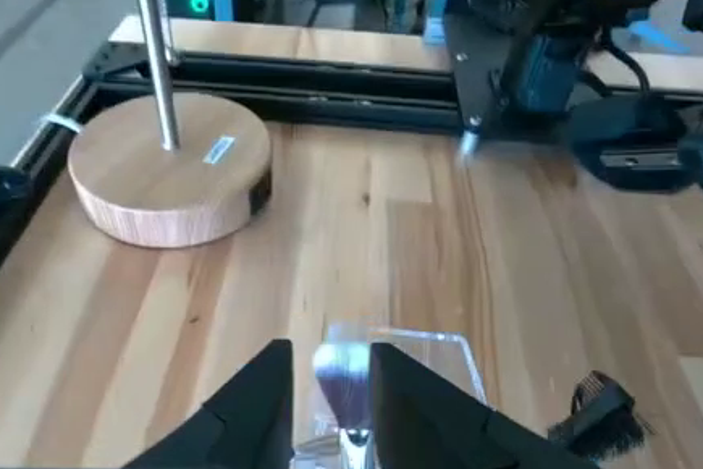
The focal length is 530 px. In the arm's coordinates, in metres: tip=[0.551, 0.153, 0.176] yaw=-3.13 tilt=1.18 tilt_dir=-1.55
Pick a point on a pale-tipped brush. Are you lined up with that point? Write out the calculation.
Pale-tipped brush: pixel (340, 385)
Spot straight below the gripper: (336, 434)
Gap right in the image ≈ 0.001 m
Gap up in the image ≈ 0.009 m
Image right, in the arm's axes = (cos(yaw), sin(yaw)) = (cos(-3.13), sin(-3.13)) = (-1.000, -0.012)
Image up, in the arm's axes = (-sin(yaw), cos(yaw)) = (0.012, -1.000)
Move = gap right × image right + gap up × image up = 0.001 × (-1.000, -0.012) + 0.009 × (0.012, -1.000) = (-0.001, -0.009) m
Goal = tip + move = (0.551, 0.153) + (-0.001, -0.009) = (0.550, 0.144) m
Length of the move = √((-0.001)² + (-0.009)²) = 0.009 m
Lined up (within 0.02 m)? 0.009 < 0.02, so yes
